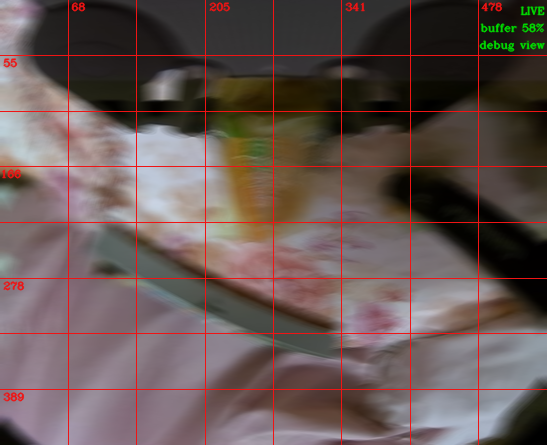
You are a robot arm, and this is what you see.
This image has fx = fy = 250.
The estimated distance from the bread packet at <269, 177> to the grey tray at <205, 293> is 21.1 cm.
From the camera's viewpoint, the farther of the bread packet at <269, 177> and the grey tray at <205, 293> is the grey tray.
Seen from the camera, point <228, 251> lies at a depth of 30.8 cm.
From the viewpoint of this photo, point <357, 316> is 33.1 cm away.
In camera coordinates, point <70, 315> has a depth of 46.8 cm.
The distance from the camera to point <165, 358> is 47.5 cm.
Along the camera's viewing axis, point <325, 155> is 17.3 cm out.
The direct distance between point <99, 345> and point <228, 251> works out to 45.9 cm.
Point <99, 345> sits 42.9 cm from the camera.
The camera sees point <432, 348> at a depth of 28.8 cm.
